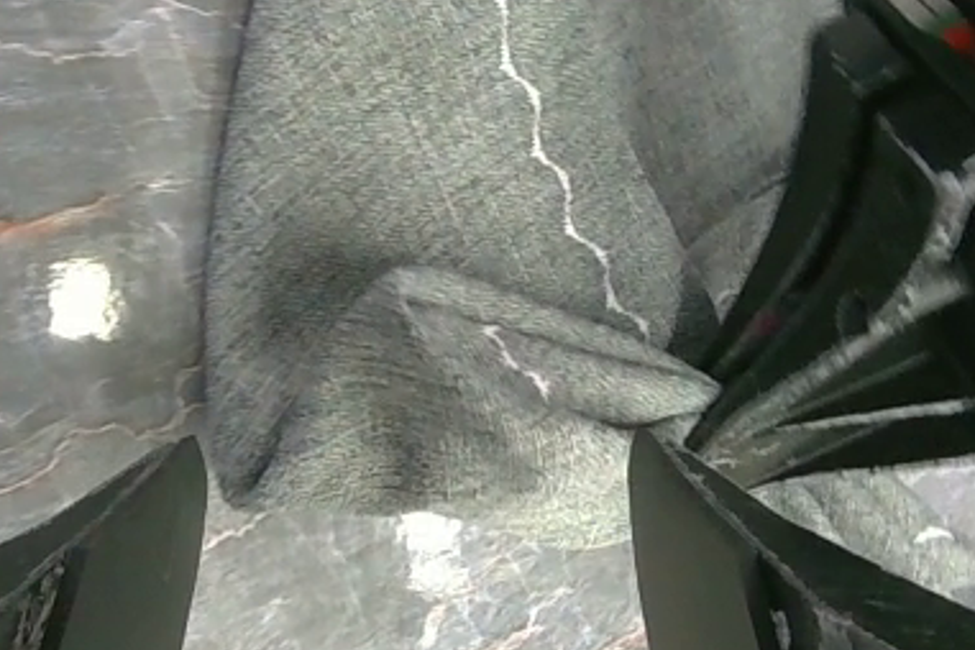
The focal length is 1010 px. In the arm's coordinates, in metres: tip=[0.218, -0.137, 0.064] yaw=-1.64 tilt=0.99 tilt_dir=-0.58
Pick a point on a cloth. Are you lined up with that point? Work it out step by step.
Cloth: at (541, 1)
Spot straight below the gripper: (279, 430)
Offset right in the image ≈ 0.059 m
Offset up in the image ≈ 0.085 m
Image right, in the arm's axes = (cos(yaw), sin(yaw)) = (cos(-1.64), sin(-1.64)) = (-0.069, -0.998)
Image up, in the arm's axes = (-sin(yaw), cos(yaw)) = (0.998, -0.069)
Move = offset right * image right + offset up * image up = 0.059 * (-0.069, -0.998) + 0.085 * (0.998, -0.069) = (0.081, -0.065) m
New position = tip + move = (0.218, -0.137) + (0.081, -0.065) = (0.299, -0.202) m
Length of the move = sqrt(0.081^2 + (-0.065)^2) = 0.104 m
Lined up (within 0.02 m)? 0.104 >= 0.02, so no
